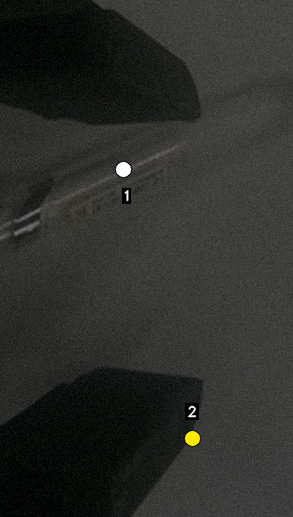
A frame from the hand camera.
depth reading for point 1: 0.118 meters
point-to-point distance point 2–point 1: 0.066 meters
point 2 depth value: 0.126 meters
